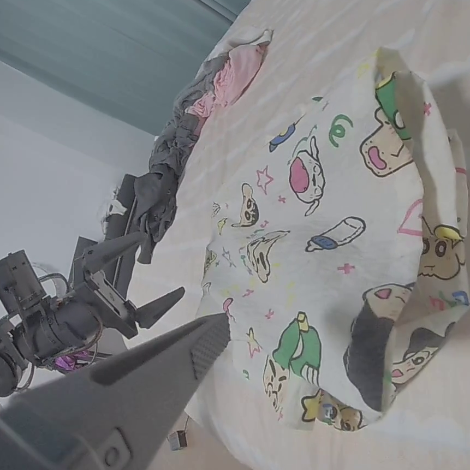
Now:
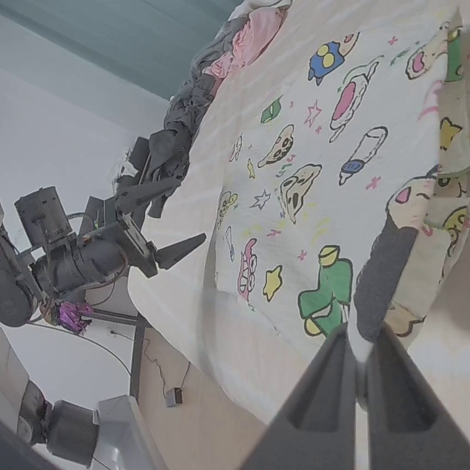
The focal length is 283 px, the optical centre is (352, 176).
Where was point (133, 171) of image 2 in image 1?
[122, 210]
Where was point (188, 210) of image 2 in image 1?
[179, 258]
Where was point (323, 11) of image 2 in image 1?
[304, 49]
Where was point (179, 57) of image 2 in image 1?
[164, 92]
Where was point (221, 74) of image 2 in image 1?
[204, 113]
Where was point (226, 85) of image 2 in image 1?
[210, 125]
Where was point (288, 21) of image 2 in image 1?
[269, 58]
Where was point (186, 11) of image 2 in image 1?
[169, 46]
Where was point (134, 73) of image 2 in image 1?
[120, 110]
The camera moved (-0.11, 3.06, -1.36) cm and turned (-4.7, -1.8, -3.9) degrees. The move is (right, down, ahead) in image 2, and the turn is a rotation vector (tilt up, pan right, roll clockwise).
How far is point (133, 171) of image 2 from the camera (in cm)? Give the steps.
In image 1: (122, 210)
Lens distortion: too large to triangulate
Depth by eye ≈ 206.5 cm
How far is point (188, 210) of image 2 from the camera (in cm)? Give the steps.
In image 1: (179, 258)
Lens distortion: too large to triangulate
Depth by eye ≈ 54.5 cm
